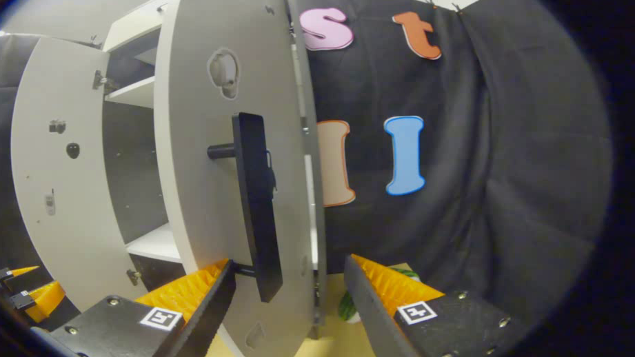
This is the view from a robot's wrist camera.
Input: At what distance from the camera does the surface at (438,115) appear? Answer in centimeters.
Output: 67.4 cm
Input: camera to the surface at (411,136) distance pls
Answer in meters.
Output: 0.685 m
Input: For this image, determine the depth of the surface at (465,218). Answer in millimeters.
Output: 744 mm
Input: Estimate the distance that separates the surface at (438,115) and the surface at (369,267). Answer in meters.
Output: 0.744 m
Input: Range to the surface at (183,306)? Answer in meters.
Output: 0.075 m
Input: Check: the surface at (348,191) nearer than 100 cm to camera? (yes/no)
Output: Yes
